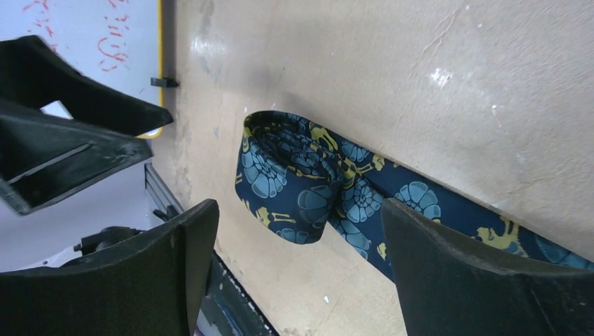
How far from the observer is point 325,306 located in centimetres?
26.8

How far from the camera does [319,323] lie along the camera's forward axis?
27.8 cm

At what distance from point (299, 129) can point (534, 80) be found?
0.16 meters

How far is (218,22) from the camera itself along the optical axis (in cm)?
36.4

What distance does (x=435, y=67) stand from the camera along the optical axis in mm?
168

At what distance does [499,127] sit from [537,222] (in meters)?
0.05

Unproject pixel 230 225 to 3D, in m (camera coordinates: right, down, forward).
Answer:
(-0.096, 0.070, 0.403)

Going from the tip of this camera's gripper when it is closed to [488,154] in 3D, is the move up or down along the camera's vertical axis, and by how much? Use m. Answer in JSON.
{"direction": "up", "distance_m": 0.025}

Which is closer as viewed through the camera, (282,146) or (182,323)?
(182,323)

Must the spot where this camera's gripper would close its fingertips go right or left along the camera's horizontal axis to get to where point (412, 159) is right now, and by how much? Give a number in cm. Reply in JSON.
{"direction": "right", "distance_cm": 6.9}

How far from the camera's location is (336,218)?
231mm

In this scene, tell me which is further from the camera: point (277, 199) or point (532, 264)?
point (277, 199)

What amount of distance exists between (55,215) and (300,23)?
0.70 metres

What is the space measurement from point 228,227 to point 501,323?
0.37m

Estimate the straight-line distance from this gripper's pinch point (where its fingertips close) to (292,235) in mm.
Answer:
75

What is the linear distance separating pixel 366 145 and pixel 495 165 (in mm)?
82

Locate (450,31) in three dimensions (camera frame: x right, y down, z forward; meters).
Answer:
(0.078, -0.075, 0.160)

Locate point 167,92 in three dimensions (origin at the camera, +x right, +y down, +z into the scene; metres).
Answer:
(-0.230, -0.137, 0.513)

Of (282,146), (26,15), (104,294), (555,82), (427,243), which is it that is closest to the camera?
(104,294)

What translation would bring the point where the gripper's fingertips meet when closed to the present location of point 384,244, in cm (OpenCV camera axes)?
(5.3, 3.0, 4.3)

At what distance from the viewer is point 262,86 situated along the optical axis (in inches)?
12.03

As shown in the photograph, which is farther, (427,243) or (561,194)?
(561,194)

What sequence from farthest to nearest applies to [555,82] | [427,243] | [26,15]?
1. [26,15]
2. [555,82]
3. [427,243]

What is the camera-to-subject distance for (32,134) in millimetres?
180

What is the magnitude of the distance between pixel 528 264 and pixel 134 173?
0.80 meters

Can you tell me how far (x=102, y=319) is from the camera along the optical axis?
6.5cm

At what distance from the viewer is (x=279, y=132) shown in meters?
0.25
